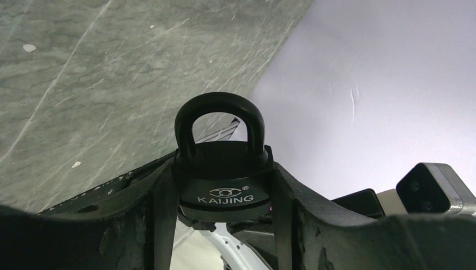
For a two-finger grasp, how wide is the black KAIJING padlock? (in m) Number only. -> 0.051
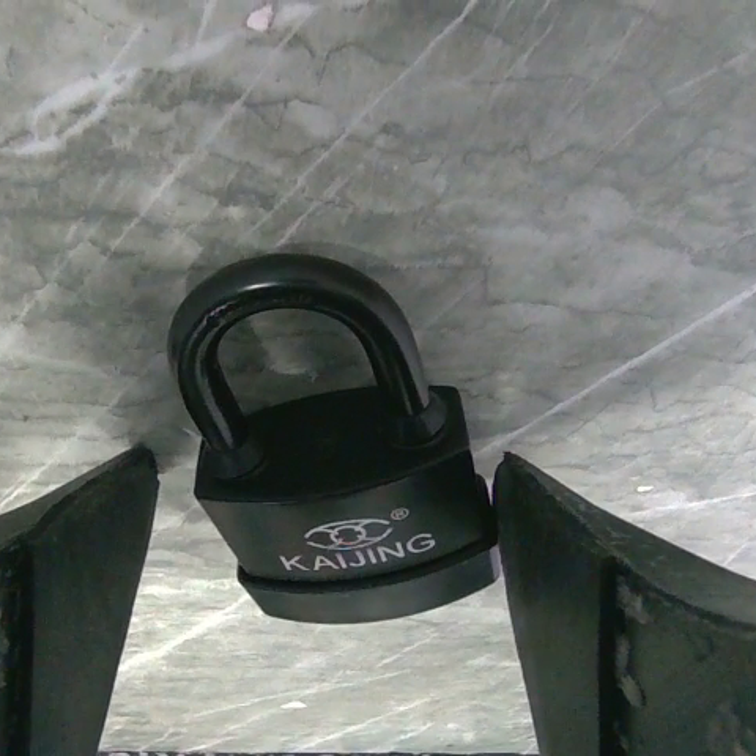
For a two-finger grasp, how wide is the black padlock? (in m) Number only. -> 0.053
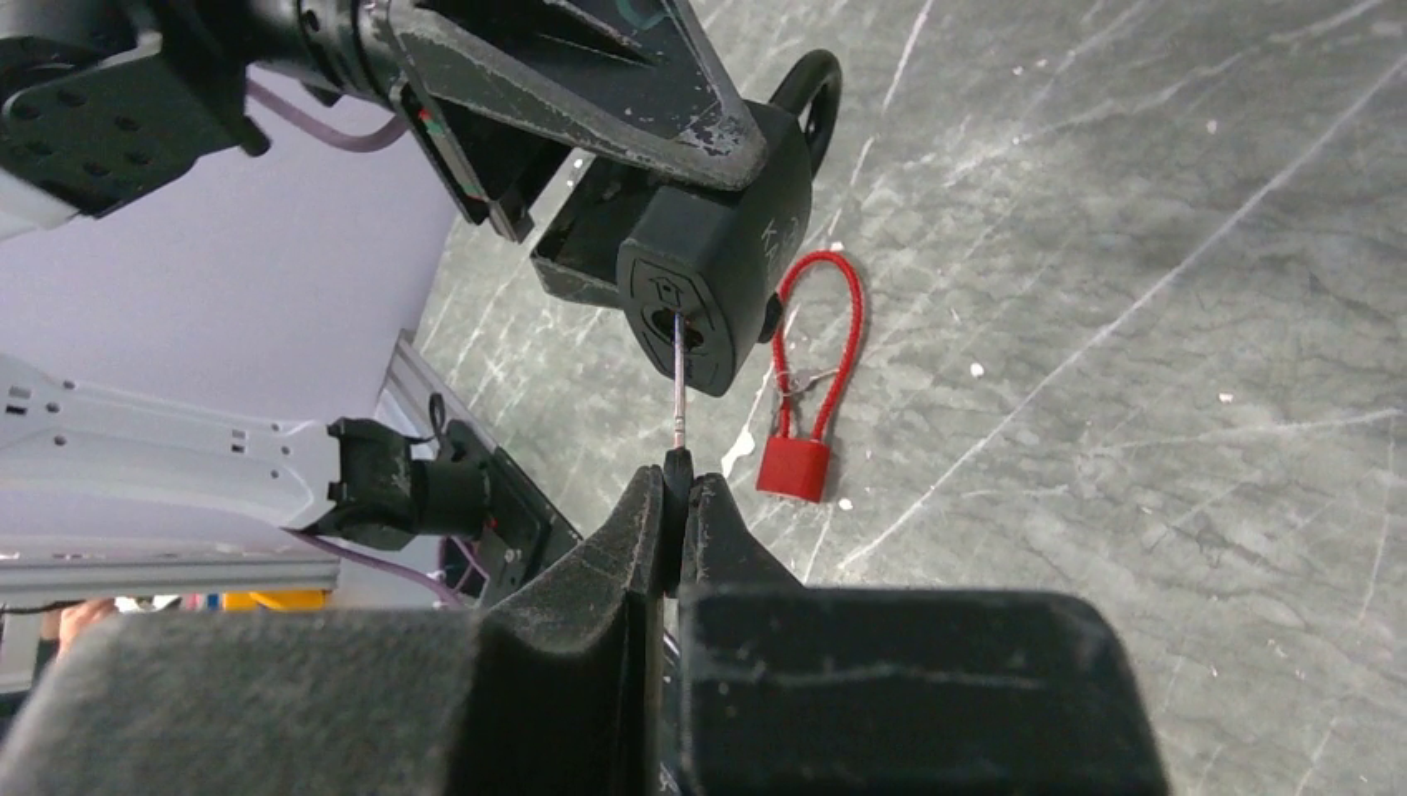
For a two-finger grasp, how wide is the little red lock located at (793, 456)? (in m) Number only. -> 0.035
